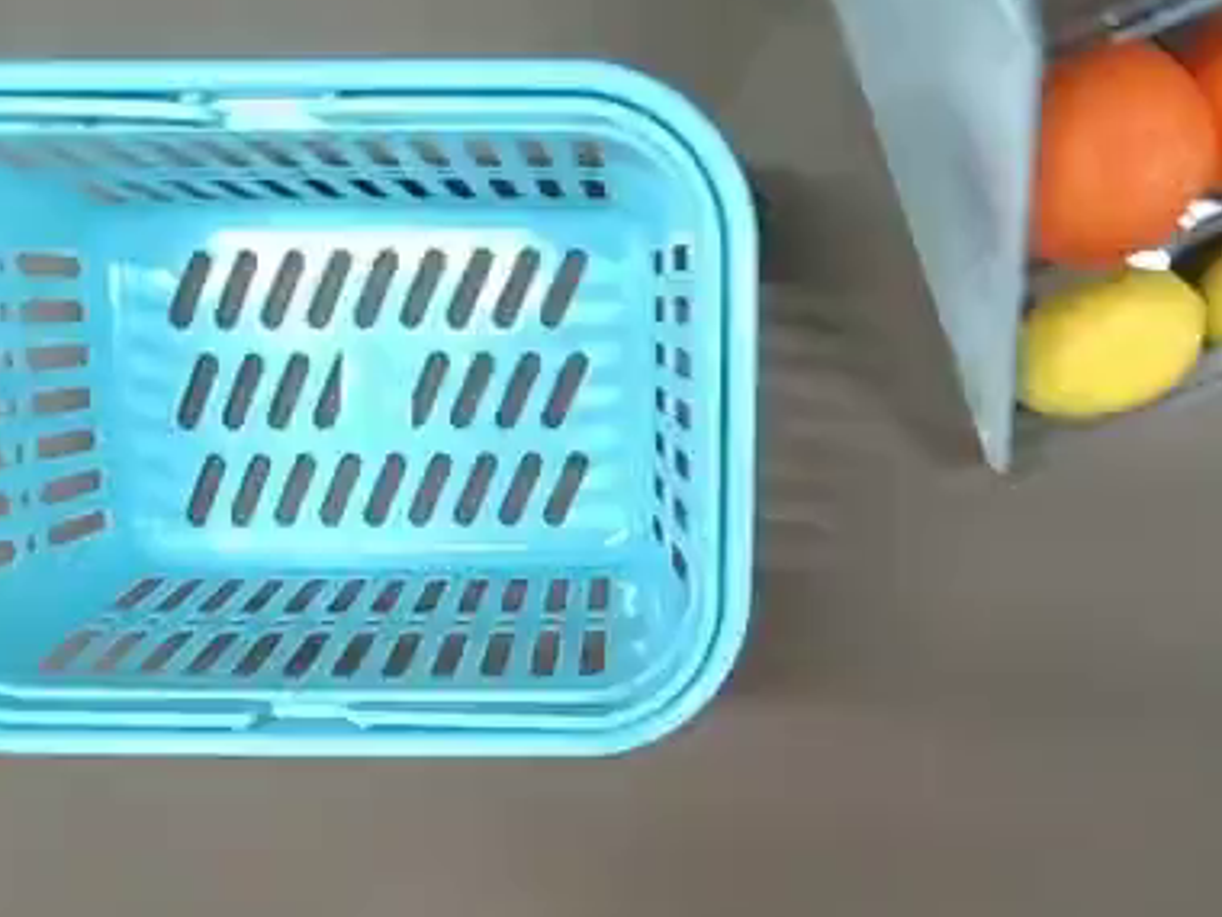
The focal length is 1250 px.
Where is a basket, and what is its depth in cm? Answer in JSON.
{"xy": [262, 91], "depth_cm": 39.9}
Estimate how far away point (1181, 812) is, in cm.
64.4
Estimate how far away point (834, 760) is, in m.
0.638
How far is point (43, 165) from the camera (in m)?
0.469
